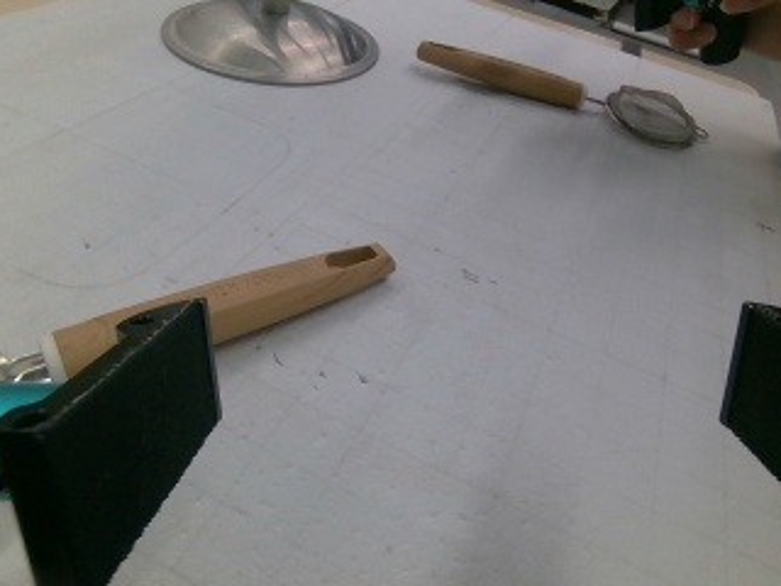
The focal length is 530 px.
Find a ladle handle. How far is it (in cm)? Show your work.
Pixel: (255, 291)
Edges: (211, 281), (227, 340)
Size in the image = √((227 − 211)² + (340 − 281)²) = 61 px
Physical size ≈ 2.1 cm
Depth = focal length × physical size / size in the image = 530 × 2.1 / 61 = 18.2 cm
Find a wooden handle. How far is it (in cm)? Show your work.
Pixel: (557, 86)
Edges: (416, 51), (583, 97)
Size in the image = √((583 − 416)² + (97 − 51)²) = 173 px
Physical size ≈ 12.2 cm
Depth = focal length × physical size / size in the image = 530 × 12.2 / 173 = 37.4 cm
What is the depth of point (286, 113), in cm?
30.8
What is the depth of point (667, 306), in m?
0.245
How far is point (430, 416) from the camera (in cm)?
18.1
